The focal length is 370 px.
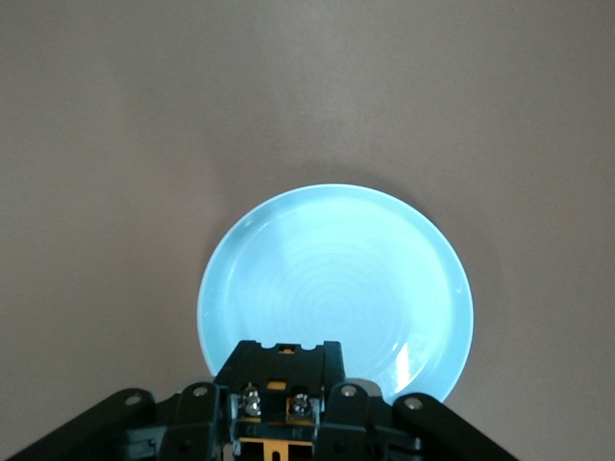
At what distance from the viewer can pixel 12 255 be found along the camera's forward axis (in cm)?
27.7

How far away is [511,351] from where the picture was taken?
26.6 centimetres

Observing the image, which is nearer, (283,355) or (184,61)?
(283,355)

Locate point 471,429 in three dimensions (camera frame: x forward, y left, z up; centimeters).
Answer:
(9.8, -4.3, -5.2)

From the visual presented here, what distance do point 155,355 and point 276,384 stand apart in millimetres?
196

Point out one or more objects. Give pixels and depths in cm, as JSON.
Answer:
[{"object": "blue plate", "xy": [335, 288], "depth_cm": 26.2}]

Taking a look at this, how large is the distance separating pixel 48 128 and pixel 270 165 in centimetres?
16.2

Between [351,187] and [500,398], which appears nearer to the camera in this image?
[351,187]

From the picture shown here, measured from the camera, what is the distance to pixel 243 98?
0.255 meters

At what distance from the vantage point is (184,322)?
276 millimetres

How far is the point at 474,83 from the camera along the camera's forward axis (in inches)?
9.66

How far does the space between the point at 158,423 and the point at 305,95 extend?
0.212 meters

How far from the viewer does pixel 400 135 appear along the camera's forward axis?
252 millimetres

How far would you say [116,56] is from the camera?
10.07 inches

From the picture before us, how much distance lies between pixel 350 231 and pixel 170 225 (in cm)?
12.9

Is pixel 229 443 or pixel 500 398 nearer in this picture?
pixel 229 443

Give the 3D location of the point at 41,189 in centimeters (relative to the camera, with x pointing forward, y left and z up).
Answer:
(27.0, 19.7, 3.3)

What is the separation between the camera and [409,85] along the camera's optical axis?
24.8 cm
